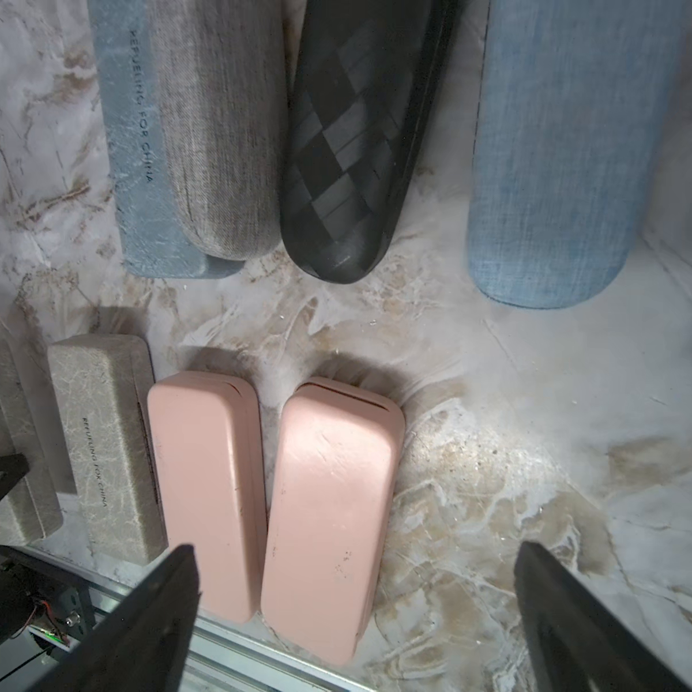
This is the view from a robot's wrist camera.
the pink case at (342,426) length	16.4 centimetres.
